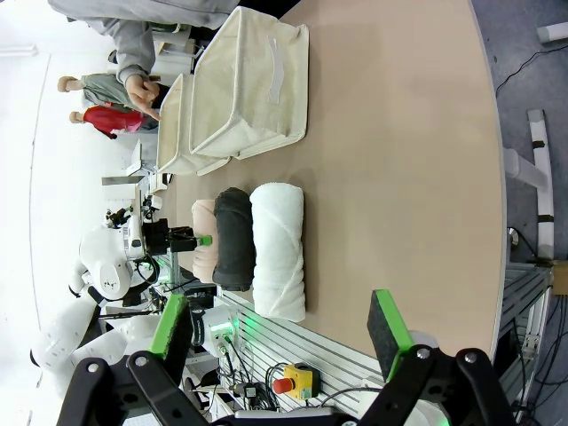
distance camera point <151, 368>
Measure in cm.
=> roughly 10.0 centimetres
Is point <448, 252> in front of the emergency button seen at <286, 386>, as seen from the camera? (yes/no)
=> yes
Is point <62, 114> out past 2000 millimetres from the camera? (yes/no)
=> yes
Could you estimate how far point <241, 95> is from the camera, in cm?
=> roughly 44.0 centimetres
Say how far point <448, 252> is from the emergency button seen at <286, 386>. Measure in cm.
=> roughly 54.6 centimetres
